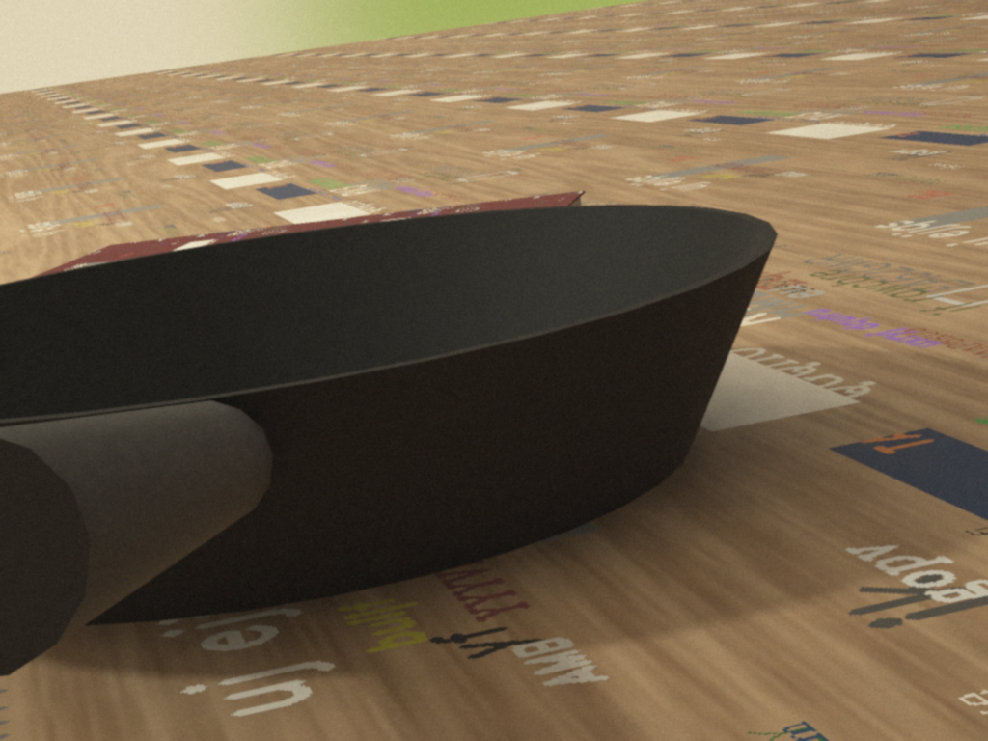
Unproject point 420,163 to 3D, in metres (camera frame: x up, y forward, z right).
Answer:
(0.132, 1.282, -0.047)

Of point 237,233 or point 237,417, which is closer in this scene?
point 237,417

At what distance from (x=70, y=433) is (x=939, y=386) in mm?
311

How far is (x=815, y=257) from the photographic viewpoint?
27.18 inches

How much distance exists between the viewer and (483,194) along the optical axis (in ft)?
3.42

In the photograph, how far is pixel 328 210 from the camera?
3.507 feet

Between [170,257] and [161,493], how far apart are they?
1.164ft

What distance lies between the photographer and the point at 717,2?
4149 mm

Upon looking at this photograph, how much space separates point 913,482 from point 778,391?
0.326 ft

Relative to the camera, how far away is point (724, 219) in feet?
1.59

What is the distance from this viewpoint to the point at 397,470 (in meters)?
0.36

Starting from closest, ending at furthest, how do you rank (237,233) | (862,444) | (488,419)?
(488,419)
(862,444)
(237,233)

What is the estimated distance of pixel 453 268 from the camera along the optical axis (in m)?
0.56

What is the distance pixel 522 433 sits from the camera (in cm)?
36.9

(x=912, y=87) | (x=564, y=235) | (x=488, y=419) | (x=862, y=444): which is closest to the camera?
(x=488, y=419)

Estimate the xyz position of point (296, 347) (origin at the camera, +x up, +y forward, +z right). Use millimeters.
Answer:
(6, 561, -55)

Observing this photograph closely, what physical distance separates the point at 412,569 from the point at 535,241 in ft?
0.61

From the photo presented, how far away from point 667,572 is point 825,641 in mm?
51

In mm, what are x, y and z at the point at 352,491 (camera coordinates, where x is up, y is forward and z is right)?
(-22, 360, -25)

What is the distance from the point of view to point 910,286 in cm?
61.1

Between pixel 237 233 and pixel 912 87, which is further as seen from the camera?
pixel 912 87

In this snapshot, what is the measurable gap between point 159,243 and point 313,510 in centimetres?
53.5
